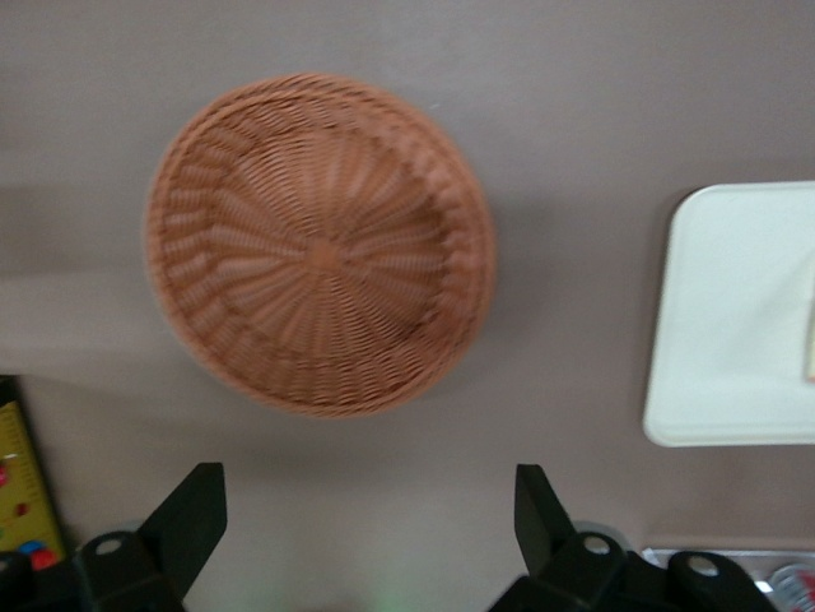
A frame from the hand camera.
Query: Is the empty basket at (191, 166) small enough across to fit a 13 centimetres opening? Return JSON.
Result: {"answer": false}
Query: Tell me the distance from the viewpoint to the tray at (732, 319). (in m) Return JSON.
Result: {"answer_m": 0.473}
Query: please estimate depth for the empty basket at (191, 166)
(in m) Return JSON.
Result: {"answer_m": 0.400}
